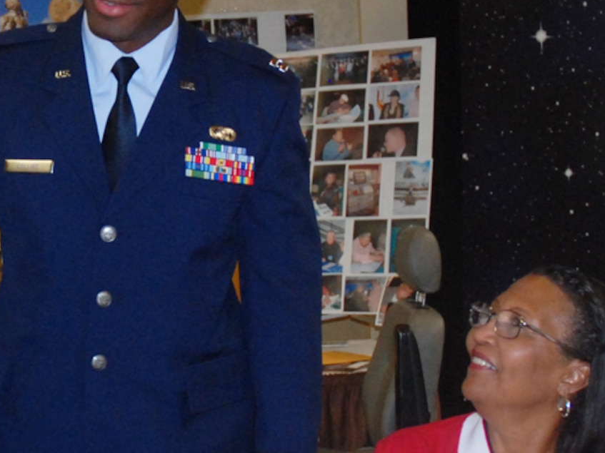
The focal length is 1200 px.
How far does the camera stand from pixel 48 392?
1.74 metres

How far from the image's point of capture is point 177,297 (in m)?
1.74

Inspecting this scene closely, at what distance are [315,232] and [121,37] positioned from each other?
0.42 meters

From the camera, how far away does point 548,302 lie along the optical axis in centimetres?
211

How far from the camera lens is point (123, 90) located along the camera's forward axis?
5.92 ft

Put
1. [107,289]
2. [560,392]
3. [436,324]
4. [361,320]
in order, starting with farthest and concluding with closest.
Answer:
[361,320]
[436,324]
[560,392]
[107,289]

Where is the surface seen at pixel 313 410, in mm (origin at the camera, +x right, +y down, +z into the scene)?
(17, 277, 1806)

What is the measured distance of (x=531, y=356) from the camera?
6.84 ft

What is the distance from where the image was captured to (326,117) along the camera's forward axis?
4.90 m

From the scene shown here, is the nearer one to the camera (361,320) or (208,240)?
(208,240)

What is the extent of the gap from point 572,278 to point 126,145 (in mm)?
835

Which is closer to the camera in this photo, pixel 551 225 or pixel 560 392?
pixel 560 392

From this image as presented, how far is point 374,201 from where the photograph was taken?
474 centimetres

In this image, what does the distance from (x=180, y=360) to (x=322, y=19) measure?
4.26 metres

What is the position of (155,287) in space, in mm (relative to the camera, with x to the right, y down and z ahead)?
(-213, 89, 1725)

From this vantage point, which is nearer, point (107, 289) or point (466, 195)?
point (107, 289)

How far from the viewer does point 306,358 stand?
1.80 meters

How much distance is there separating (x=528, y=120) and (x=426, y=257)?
1.64 meters

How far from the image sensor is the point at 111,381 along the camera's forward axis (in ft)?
5.64

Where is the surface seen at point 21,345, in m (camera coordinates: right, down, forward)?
(-0.42, 0.18, 1.75)

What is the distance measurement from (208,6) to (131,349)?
170 inches

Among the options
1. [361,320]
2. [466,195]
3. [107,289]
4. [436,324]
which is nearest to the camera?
[107,289]

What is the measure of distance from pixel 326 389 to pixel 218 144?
216 centimetres
